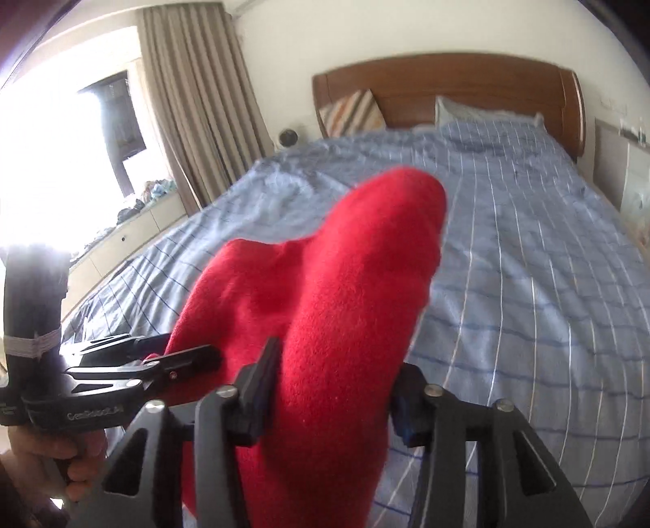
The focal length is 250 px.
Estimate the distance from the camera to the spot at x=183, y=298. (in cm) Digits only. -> 39.3
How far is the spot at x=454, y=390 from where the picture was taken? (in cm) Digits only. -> 18.3
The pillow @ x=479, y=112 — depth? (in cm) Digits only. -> 88.6
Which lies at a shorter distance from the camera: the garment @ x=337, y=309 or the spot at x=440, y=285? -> garment @ x=337, y=309
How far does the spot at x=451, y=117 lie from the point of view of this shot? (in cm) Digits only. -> 94.1
